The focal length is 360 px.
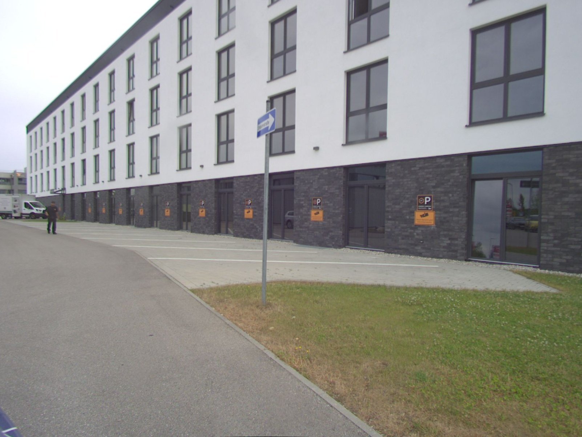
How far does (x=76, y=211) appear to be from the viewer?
1443 inches

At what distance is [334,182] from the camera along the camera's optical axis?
13.2 metres

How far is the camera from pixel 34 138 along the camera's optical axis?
174 feet

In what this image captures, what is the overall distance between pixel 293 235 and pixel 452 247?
6587 mm

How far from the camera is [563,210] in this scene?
871 centimetres

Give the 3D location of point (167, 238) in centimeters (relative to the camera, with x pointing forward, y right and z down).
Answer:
(1816, -632, 101)

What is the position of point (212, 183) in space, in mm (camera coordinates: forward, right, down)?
(18822, -4158, -1778)

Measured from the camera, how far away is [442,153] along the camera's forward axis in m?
10.6

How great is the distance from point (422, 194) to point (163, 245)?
10.0 meters

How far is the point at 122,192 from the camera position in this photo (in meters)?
27.8

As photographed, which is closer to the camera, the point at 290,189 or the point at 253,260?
the point at 253,260

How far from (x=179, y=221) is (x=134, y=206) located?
21.4 feet

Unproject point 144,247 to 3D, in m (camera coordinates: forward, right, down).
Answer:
(13.85, -5.73, 1.12)

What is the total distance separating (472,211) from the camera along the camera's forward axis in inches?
404

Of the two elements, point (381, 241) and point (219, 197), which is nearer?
point (381, 241)

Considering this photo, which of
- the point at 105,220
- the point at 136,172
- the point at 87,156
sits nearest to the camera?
the point at 136,172

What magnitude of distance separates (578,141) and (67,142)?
4425 cm

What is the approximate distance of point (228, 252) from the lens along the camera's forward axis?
12.4 metres

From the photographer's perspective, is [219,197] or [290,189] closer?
[290,189]

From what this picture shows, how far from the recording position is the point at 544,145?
8958mm

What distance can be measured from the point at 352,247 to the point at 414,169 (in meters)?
3.38

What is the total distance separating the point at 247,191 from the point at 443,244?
9067mm

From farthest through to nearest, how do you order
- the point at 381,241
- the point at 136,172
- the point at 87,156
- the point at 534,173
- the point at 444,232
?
the point at 87,156 > the point at 136,172 > the point at 381,241 > the point at 444,232 > the point at 534,173
